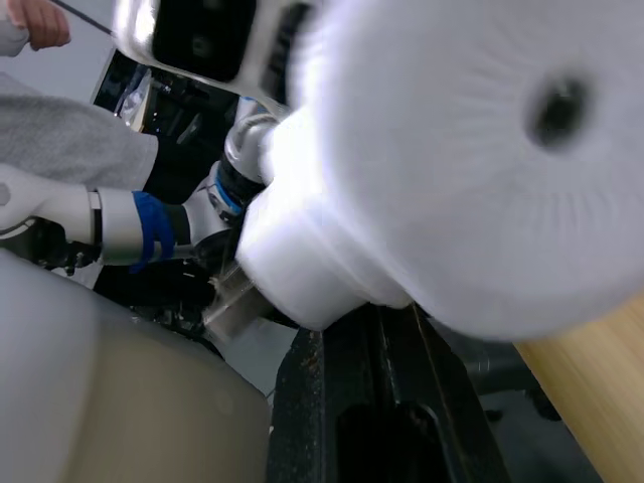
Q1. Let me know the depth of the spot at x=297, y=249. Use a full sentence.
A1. The z-distance from the camera to the spot at x=297, y=249 is 6.3 cm.

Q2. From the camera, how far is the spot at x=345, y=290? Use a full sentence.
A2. The camera is separated from the spot at x=345, y=290 by 6.5 cm.

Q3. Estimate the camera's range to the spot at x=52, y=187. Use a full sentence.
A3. The distance from the camera to the spot at x=52, y=187 is 30.7 cm.

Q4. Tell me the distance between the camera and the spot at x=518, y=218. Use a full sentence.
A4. By my estimate, the spot at x=518, y=218 is 5.5 cm from the camera.

